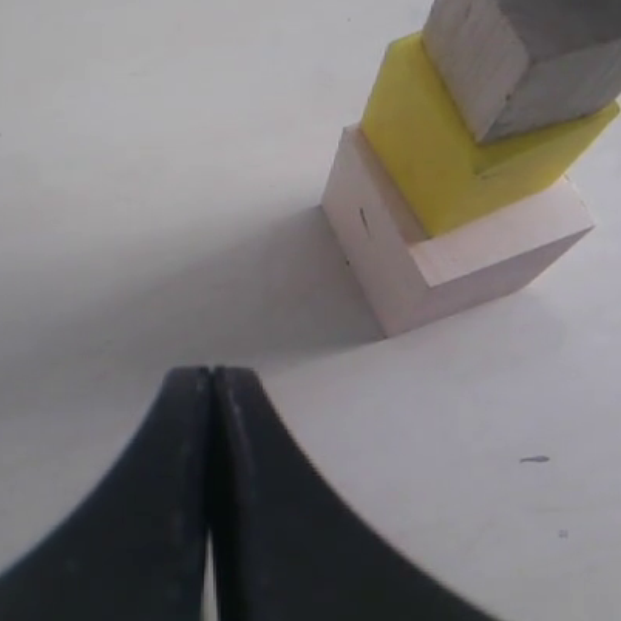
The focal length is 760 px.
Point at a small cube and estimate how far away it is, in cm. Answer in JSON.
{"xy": [533, 40], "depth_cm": 22.2}
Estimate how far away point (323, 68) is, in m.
0.447
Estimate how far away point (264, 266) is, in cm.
39.3
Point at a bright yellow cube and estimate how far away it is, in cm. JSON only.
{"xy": [454, 179], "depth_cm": 27.5}
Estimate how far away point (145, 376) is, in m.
0.369
